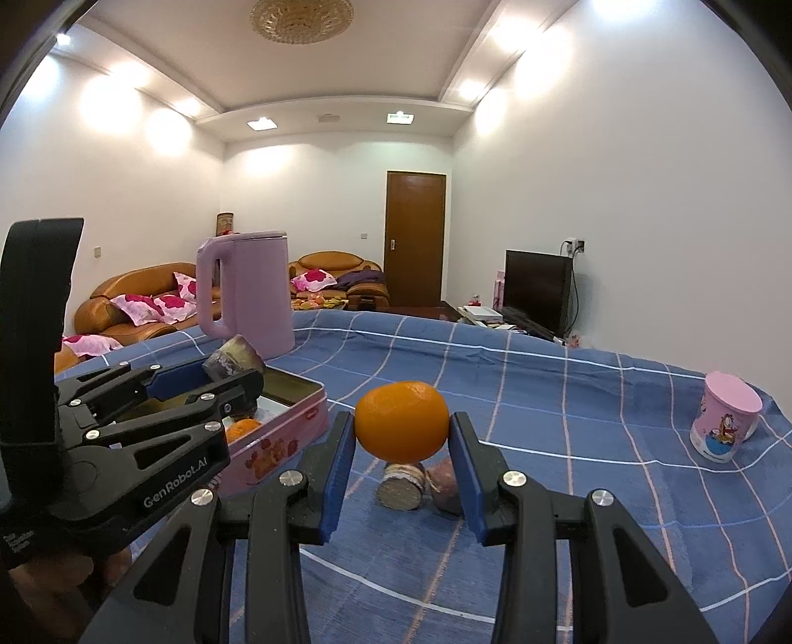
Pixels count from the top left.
Does reaching the tall pink kettle located at (254, 260) with the camera take a longer move than reaching the orange located at (400, 419)?
=> Yes
If the robot must leave behind whichever item appears nearer the bottom of the photo, which of the tall pink kettle located at (254, 260) or the orange located at (400, 419) does it take?
=> The tall pink kettle
If a marble started at the tall pink kettle located at (254, 260) and rolled straight toward the right edge of the photo, would it cross the photo's centre line?
=> Yes
In a camera coordinate system whose z axis points into the scene, would the orange located at (400, 419) sit at a higher z than the tall pink kettle located at (254, 260)?
=> No
If a printer prints this photo starting from its top edge, which of the tall pink kettle located at (254, 260) or the orange located at (400, 419) gets printed first?
=> The tall pink kettle
Once the image is turned upside down by a half-turn rotation, is the orange located at (400, 419) on the left or right of the tall pink kettle located at (254, 260)?
=> Left
